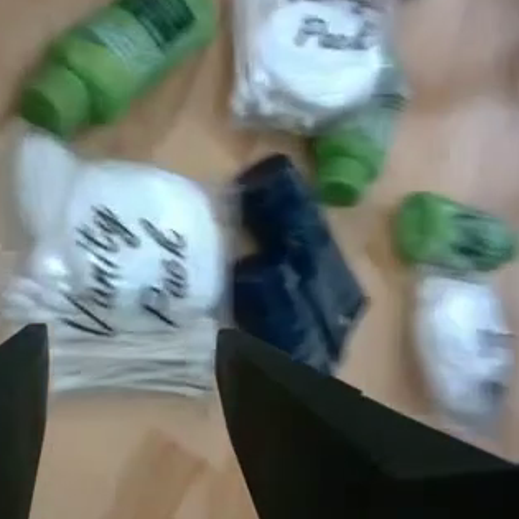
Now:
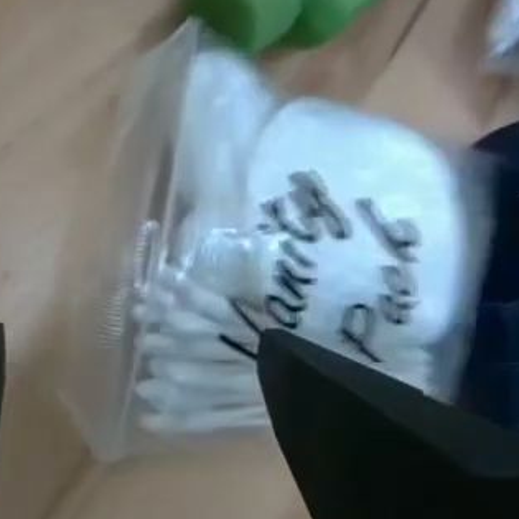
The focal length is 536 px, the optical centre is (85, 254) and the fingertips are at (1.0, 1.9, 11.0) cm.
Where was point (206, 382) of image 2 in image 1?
[64, 355]
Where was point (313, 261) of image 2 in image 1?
[117, 264]
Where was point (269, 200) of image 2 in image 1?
[83, 228]
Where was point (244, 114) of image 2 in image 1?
[60, 176]
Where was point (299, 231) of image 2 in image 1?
[105, 245]
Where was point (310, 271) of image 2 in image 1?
[116, 270]
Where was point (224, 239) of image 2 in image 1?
[57, 256]
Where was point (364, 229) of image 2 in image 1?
[148, 239]
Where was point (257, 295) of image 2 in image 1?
[85, 291]
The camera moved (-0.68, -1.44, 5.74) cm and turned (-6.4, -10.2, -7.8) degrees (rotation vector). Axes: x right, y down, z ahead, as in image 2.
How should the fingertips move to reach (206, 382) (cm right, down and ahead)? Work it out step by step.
Same point in image 1: (64, 355)
Lens distortion: small
Without the rotation = (64, 355) rotated by (6.4, 10.2, 7.8) degrees = (150, 297)
Disparity in y = 297 - 382 = -85 px
Pixels from centre = 297 - 254 = 43 px
Depth = (focal length * move down - pixels from centre * move ahead) / disparity = (536 * (-1.44) - 43 * 5.74) / (-85) = (-771.84 - 246.82) / (-85) = -1018.66 / (-85) = 12.0 cm
Right of the camera = (x - centre x) * depth / focal length = (206 - 85) * 12.0 / 536 = 2.7 cm
Down from the camera = (y - centre y) * depth / focal length = (382 - 254) * 12.0 / 536 = 2.9 cm
From the fingertips = (right, down, depth) - fingertips = (2.7, 2.9, 12.0) - (1.0, 1.9, 11.0) = (1.7, 1.0, 1.0) cm
Would closing now pinch that exact spot? maybe
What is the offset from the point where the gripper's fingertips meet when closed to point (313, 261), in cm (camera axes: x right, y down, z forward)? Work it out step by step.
Same point in image 1: (117, 264)
Lens distortion: small
Without the rotation = (117, 264) rotated by (6.4, 10.2, 7.8) degrees = (217, 215)
Disparity in x = 217 - 313 = -96 px
Pixels from centre = 217 - 85 = 132 px
Depth = (focal length * move right - pixels from centre * move ahead) / disparity = (536 * (-0.68) - 132 * 5.74) / (-96) = (-364.48 - 757.68) / (-96) = -1122.16 / (-96) = 11.7 cm
Right of the camera = (x - centre x) * depth / focal length = (313 - 85) * 11.7 / 536 = 5.0 cm
Down from the camera = (y - centre y) * depth / focal length = (261 - 254) * 11.7 / 536 = 0.2 cm
From the fingertips = (right, down, depth) - fingertips = (5.0, 0.2, 11.7) - (1.0, 1.9, 11.0) = (4.0, -1.7, 0.7) cm
Would closing now pinch that exact spot? maybe
